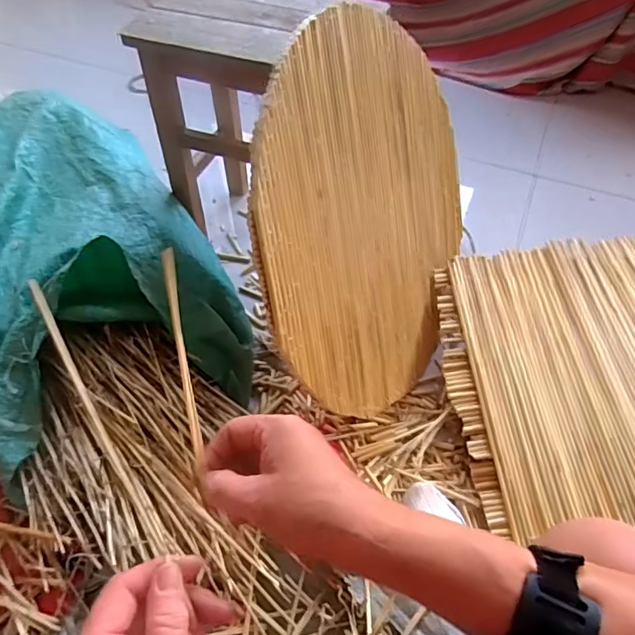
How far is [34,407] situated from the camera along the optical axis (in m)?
0.789

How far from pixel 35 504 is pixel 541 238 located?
108.3cm

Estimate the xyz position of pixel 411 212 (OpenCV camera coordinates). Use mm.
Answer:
(152, -170, 838)

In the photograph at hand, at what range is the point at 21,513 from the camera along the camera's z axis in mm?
739

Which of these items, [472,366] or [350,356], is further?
[472,366]

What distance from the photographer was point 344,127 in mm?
685

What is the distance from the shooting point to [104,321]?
2.605 feet

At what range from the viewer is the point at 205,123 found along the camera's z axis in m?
1.072

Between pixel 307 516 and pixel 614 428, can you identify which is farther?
pixel 614 428

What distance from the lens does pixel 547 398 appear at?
84.0 centimetres

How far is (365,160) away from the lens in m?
0.721

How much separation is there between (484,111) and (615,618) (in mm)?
1482

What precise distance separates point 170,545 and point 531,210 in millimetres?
1041

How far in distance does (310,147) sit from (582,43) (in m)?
1.228

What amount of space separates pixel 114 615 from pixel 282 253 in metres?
0.400

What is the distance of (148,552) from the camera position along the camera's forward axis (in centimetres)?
66.3

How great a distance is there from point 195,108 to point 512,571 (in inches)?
40.16

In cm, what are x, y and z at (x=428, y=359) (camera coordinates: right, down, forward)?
(20.5, 7.8, 95.8)

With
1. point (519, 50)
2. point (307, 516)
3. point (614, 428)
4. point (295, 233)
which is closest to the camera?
point (307, 516)

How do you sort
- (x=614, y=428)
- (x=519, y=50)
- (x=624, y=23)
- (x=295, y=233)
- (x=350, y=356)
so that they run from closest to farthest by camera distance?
1. (x=295, y=233)
2. (x=350, y=356)
3. (x=614, y=428)
4. (x=624, y=23)
5. (x=519, y=50)

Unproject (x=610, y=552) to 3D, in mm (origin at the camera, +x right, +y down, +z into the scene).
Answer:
(182, 146, 321)

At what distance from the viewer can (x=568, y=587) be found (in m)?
0.260
